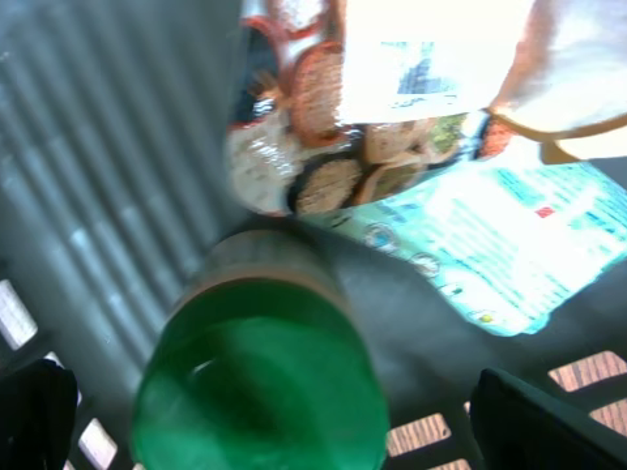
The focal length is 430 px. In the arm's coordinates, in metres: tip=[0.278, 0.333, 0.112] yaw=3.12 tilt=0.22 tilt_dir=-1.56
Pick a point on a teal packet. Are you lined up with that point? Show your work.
Teal packet: at (529, 235)
Where the gripper would land: (265, 376)
Offset right in the image ≈ 0.091 m
Offset up in the image ≈ 0.023 m
Image right, in the arm's axes = (cos(yaw), sin(yaw)) = (cos(3.12), sin(3.12)) = (-1.000, 0.022)
Image up, in the arm's axes = (-sin(yaw), cos(yaw)) = (-0.022, -1.000)
Move = offset right * image right + offset up * image up = 0.091 * (-1.000, 0.022) + 0.023 * (-0.022, -1.000) = (-0.092, -0.021) m
Goal = tip + move = (0.278, 0.333) + (-0.092, -0.021) = (0.186, 0.312) m
Length of the move = sqrt((-0.092)^2 + (-0.021)^2) = 0.094 m
Lined up (within 0.02 m)? 0.094 >= 0.02, so no
